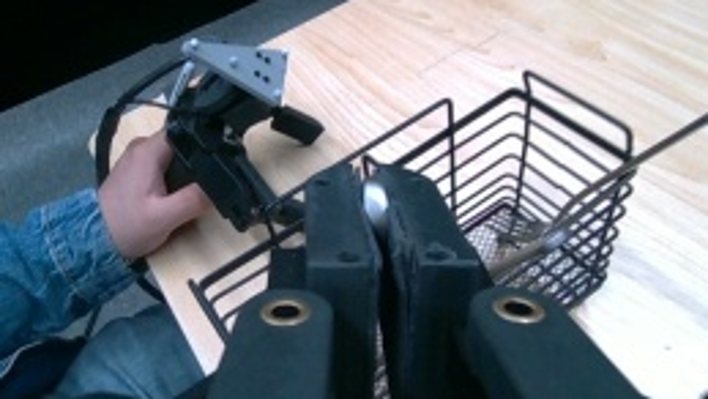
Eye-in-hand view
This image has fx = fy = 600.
Query: Does the camera see the spot at pixel [597, 329] from a shorter distance than the spot at pixel [392, 124]?
Result: yes
Query: Has the basket seen at [501, 184] got more than 20 cm of space between it and the camera?
Result: yes
Query: Does the spot at pixel [559, 15] lie farther from the camera than the spot at pixel [143, 271]?
Result: yes
Query: How far from the camera would you say the spot at pixel [209, 236] is in cm?
Result: 44.9 cm
Query: the depth at the spot at pixel [649, 113] in cm?
Result: 47.5 cm
Query: Compute the depth of the spot at pixel [630, 121] in camera coordinates. Measure in cm.
Result: 47.2 cm
